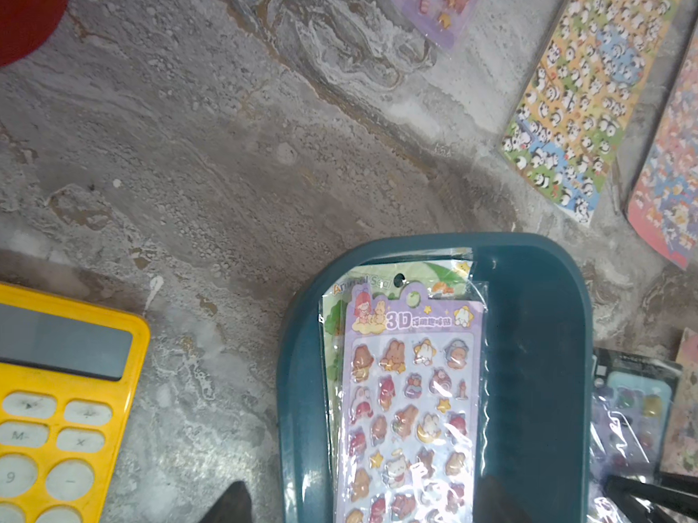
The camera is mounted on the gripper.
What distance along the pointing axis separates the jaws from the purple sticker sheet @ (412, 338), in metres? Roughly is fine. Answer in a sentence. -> The remaining forward travel before the fingers are even with the purple sticker sheet @ (412, 338) is 0.11 m.
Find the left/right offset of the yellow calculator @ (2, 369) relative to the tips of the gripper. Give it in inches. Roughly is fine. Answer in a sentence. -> Laterally, the yellow calculator @ (2, 369) lies away from the gripper tips by 5 in left.
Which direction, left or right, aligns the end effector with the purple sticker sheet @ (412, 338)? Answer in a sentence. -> Relative to the gripper, the purple sticker sheet @ (412, 338) is on the right.
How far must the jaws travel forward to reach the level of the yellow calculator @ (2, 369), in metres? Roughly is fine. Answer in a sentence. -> Moving straight along its axis, the tool tip reaches the level of the yellow calculator @ (2, 369) after 0.05 m.
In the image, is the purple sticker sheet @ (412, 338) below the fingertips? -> No.
